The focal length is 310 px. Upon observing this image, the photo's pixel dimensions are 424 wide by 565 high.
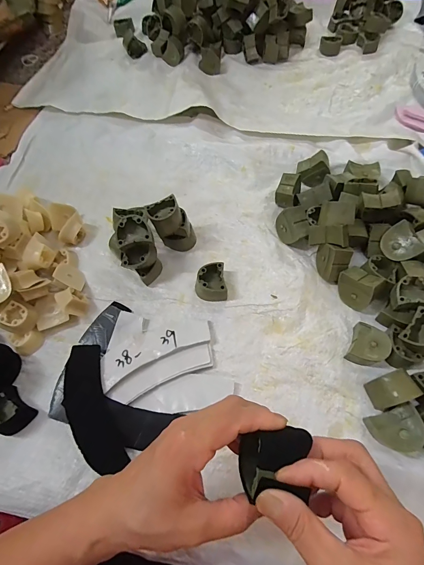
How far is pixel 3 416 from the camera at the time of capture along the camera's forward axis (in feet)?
1.185

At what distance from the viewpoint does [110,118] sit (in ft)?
2.030

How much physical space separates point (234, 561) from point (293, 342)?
0.760ft

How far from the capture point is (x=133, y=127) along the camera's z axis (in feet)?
1.980

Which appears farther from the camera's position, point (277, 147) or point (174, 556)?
point (277, 147)

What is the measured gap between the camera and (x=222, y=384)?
0.380 m

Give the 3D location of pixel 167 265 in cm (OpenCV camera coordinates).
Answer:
(-6.7, -2.6, 47.4)

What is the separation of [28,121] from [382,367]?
2.544ft

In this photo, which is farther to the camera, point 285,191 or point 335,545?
point 285,191

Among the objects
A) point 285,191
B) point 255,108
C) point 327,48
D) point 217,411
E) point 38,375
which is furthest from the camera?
point 327,48

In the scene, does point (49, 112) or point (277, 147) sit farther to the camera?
point (49, 112)

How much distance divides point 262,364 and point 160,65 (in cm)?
69.9

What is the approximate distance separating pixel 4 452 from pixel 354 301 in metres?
0.462

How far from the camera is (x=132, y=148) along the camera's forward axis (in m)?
0.569

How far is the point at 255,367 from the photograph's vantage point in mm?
392

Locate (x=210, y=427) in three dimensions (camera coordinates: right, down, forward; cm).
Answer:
(-0.1, 10.1, 21.7)

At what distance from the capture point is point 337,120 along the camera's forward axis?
59.2 cm

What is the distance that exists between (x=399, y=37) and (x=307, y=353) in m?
0.797

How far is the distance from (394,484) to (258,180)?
44.7 cm

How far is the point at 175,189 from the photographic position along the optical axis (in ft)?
1.741

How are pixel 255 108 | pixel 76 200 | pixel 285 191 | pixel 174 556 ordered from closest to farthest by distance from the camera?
pixel 174 556, pixel 285 191, pixel 76 200, pixel 255 108

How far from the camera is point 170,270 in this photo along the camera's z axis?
0.470m

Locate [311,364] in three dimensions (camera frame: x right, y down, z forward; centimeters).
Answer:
(12.3, 10.1, 38.6)
